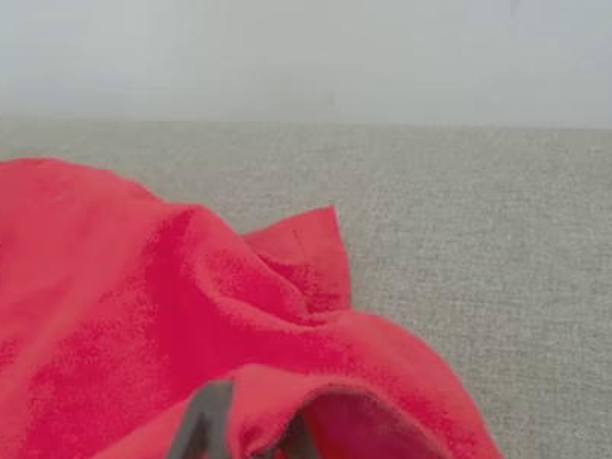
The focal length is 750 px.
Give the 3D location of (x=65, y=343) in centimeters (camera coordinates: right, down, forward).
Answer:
(-6.9, 3.3, 21.1)

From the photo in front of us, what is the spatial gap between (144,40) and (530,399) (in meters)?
0.394

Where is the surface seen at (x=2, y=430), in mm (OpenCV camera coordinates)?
(-83, 55, 195)

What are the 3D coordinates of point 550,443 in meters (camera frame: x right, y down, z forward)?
(0.065, 0.056, 0.194)

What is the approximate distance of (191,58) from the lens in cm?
51.5

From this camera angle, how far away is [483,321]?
0.231 meters

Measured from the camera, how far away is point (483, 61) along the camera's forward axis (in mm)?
471

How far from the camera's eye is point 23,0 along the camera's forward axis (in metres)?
0.520

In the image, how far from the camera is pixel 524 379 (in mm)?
212

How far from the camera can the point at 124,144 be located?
0.351m

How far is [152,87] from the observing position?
1.760 feet

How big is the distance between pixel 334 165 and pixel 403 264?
0.250ft

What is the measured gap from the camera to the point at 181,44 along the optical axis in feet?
1.675

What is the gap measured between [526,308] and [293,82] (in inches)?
12.17

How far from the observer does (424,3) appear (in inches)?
18.01

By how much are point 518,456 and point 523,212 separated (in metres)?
0.111

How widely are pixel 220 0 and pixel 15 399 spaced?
1.120 feet
